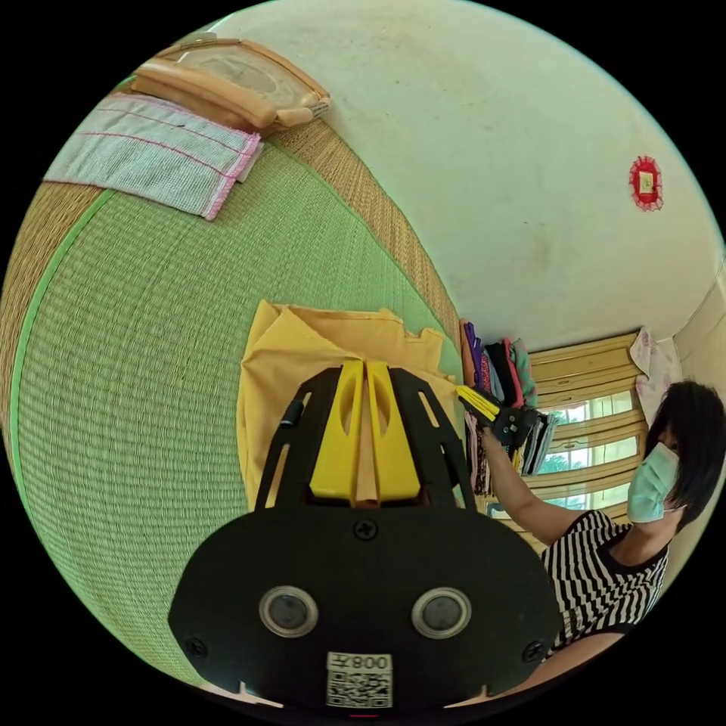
Question: is point (222,500) more distant from the lens than point (237,209)
Options: Yes | No
Answer: No

Question: closest to cam between point (521,258) and point (380,243)?
Options: point (521,258) | point (380,243)
Answer: point (380,243)

Question: How distant is point (515,348) from point (521,258)?
Options: 142 centimeters | 91 centimeters
Answer: 91 centimeters

